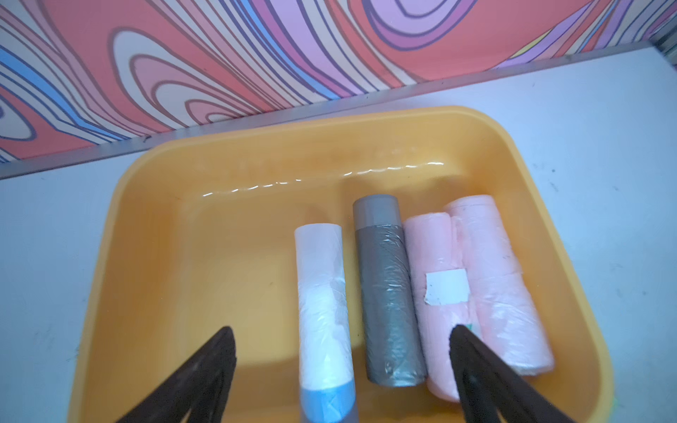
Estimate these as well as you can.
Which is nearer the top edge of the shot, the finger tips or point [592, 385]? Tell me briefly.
The finger tips are closer to the top edge than point [592, 385].

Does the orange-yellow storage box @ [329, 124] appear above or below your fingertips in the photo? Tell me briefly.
In the photo, the orange-yellow storage box @ [329, 124] is above the fingertips.

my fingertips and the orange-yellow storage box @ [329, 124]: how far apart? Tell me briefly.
Around 6.9 inches to the orange-yellow storage box.

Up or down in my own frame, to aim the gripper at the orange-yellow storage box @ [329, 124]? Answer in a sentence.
You'd move up.

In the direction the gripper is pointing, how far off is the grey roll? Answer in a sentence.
I'd say 3.4 inches.

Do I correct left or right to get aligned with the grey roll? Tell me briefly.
Going by the photo, right.

